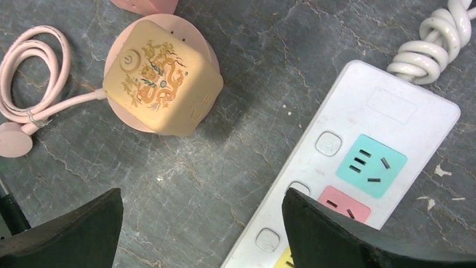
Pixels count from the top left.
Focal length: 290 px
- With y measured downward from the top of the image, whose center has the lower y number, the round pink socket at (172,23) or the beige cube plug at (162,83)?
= the round pink socket
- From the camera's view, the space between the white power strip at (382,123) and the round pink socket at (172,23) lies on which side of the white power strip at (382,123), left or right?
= left
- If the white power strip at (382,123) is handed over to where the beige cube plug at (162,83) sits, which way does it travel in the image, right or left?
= left
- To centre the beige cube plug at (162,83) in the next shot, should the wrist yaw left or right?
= left
